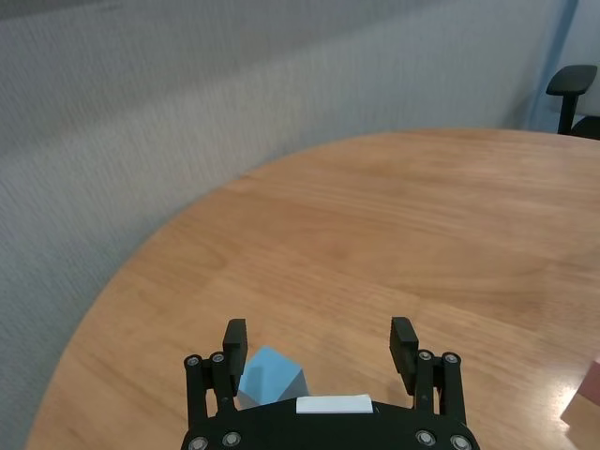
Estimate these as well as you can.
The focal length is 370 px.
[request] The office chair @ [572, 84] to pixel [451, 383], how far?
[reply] about 1135 millimetres
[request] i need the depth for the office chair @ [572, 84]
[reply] about 945 millimetres
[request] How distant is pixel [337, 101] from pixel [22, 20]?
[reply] about 385 millimetres
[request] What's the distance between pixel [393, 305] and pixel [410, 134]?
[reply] about 296 millimetres
